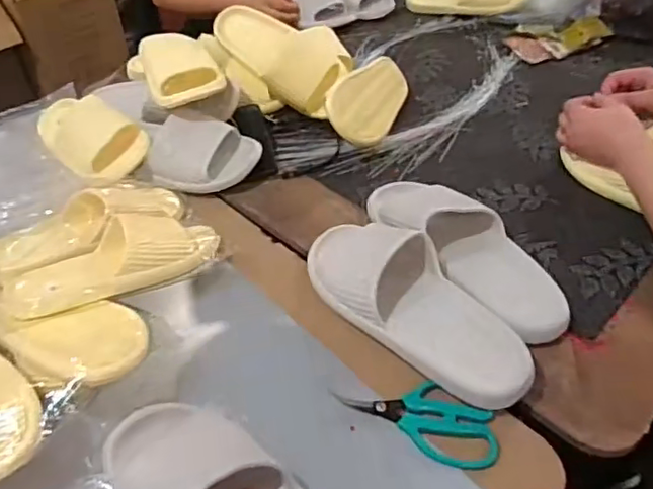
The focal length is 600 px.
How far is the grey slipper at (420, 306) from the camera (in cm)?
61.7
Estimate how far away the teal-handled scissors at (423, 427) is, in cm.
54.4
